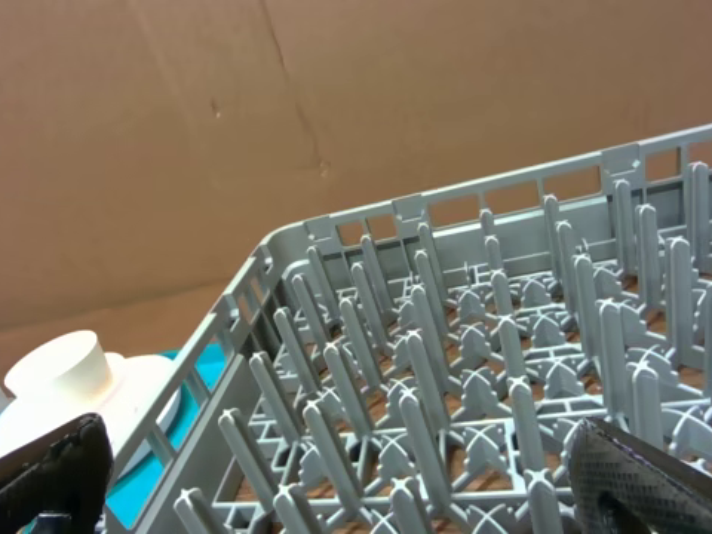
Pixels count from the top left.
what is distance of the white cup seen at (57, 376) to the camera
Answer: Maybe 37.2 centimetres.
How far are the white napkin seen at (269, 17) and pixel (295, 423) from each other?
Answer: I can't answer that: there isn't a white napkin in the photo.
